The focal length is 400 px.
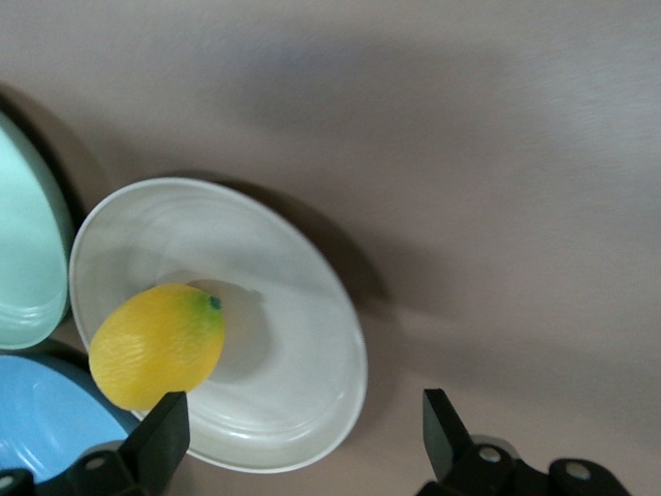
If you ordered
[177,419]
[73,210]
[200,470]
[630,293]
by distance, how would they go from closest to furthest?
1. [177,419]
2. [630,293]
3. [73,210]
4. [200,470]

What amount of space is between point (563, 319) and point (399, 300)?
7.9cm

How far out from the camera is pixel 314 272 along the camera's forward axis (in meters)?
0.210

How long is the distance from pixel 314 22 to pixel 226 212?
10.2 cm

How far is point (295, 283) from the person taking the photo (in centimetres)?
21.9

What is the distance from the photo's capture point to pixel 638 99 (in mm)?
151

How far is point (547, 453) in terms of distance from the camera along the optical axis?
8.68 inches

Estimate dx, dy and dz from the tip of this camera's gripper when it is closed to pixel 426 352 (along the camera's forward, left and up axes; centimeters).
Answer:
(5.8, -6.2, 0.2)

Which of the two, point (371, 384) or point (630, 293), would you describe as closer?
point (630, 293)

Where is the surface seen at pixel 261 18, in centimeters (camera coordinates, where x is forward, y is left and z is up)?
(18.4, 3.3, 10.7)

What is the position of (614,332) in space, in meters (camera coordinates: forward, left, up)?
(0.186, -0.132, -0.039)

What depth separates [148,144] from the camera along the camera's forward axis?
228 mm

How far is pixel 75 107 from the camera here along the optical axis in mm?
235

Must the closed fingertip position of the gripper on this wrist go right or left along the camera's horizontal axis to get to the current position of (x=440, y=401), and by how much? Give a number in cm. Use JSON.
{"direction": "right", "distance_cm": 4.7}

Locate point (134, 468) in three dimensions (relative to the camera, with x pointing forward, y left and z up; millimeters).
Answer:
(110, 55, -61)

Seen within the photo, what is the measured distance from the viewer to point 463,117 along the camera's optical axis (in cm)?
17.3

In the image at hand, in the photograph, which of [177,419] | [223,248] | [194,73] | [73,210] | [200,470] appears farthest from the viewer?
[200,470]

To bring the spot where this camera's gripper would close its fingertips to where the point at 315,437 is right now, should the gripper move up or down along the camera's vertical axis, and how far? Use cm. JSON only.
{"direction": "down", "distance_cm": 5.6}

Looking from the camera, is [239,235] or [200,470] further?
[200,470]

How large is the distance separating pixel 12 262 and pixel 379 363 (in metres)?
0.275

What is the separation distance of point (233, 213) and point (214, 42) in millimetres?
84

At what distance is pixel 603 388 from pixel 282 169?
0.195m

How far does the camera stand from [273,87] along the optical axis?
194mm

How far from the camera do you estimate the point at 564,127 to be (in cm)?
16.2

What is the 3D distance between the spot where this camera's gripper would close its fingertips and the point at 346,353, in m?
0.060

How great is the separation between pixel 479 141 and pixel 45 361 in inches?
13.44

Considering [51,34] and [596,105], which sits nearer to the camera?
[596,105]
